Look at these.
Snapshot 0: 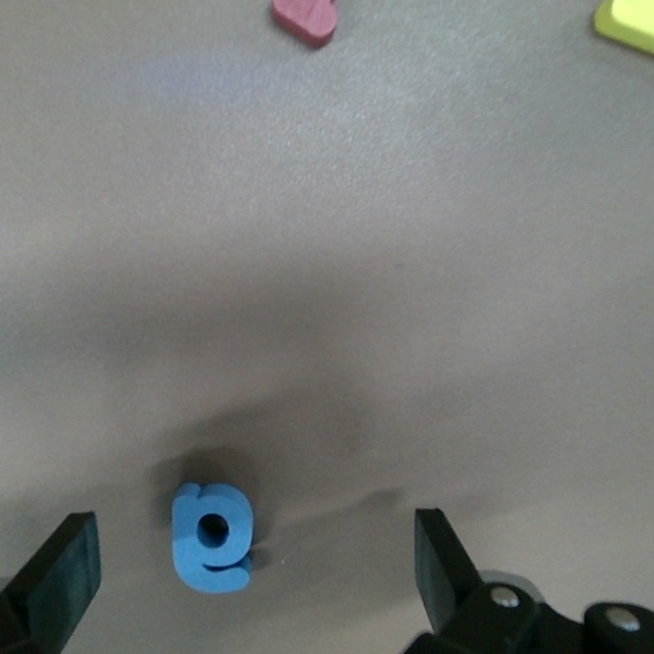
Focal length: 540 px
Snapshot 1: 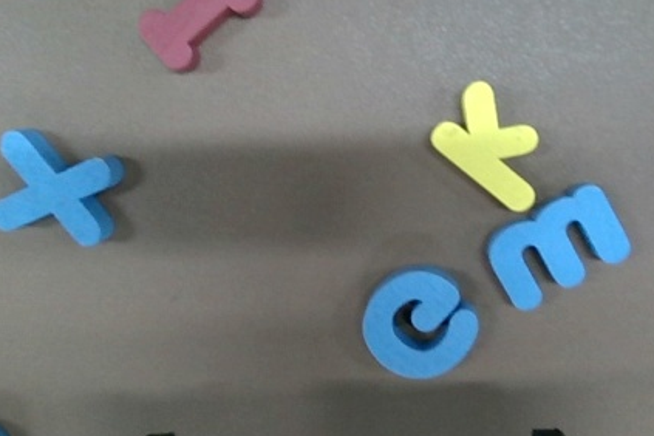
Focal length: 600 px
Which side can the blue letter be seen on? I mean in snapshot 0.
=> left
